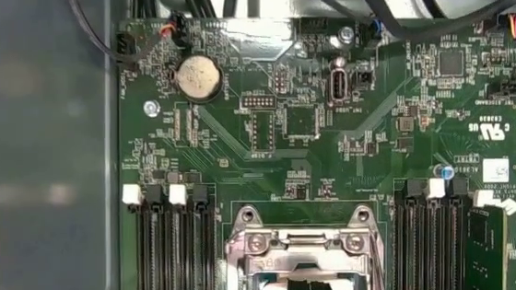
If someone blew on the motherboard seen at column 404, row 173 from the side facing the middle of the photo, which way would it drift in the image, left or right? right
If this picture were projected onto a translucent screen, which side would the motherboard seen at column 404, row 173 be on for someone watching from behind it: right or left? left
